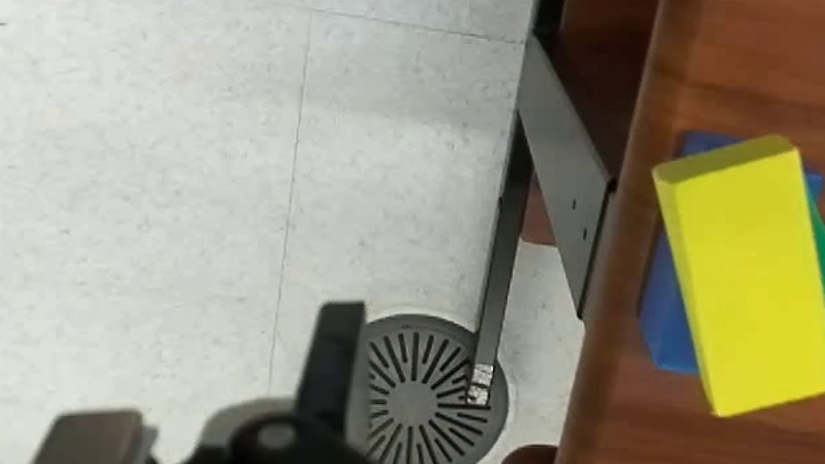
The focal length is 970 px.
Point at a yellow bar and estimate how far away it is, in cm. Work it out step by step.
Position in the image: (732, 189)
Opposite edges: (722, 149), (782, 401)
Size in pixels = √((782 - 722)² + (401 - 149)²) = 259 px
True size ≈ 5.9 cm
Depth = focal length × true size / size in pixels = 970 × 5.9 / 259 = 22.1 cm
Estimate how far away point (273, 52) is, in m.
0.995
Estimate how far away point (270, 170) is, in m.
1.035
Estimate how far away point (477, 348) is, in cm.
108.9
